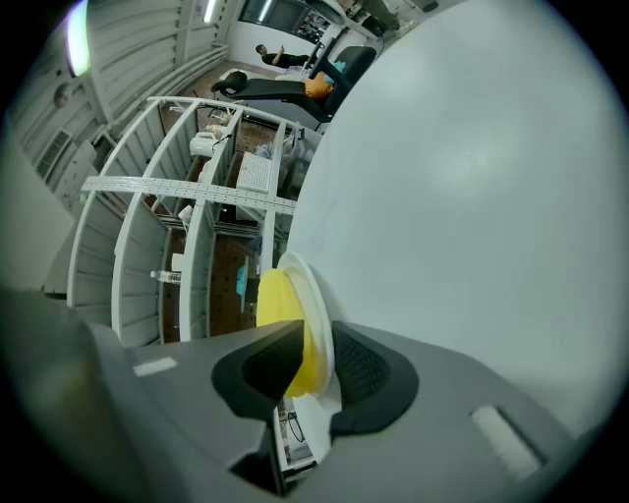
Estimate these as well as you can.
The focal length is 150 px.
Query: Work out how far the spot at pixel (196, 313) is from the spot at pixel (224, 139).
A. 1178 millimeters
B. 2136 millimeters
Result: A
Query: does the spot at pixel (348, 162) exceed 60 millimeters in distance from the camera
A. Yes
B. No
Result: A
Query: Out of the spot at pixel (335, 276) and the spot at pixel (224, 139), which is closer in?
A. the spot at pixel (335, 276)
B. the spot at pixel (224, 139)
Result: A
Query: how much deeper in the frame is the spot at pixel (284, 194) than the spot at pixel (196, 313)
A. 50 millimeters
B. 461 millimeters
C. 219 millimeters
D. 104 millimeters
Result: B
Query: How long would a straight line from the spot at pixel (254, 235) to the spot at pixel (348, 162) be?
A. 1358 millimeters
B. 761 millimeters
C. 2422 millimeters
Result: A
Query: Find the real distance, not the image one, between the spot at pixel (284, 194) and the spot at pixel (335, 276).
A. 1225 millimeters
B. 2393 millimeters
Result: A
